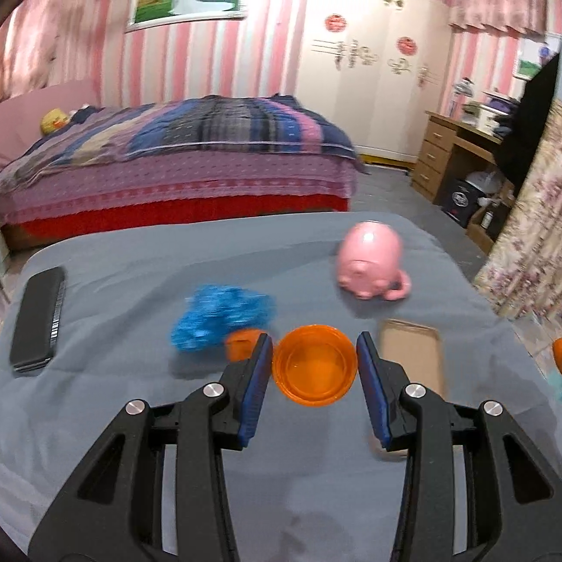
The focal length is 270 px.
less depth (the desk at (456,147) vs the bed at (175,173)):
bed
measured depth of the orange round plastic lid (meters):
0.11
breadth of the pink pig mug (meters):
0.08
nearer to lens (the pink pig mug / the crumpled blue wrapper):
crumpled blue wrapper
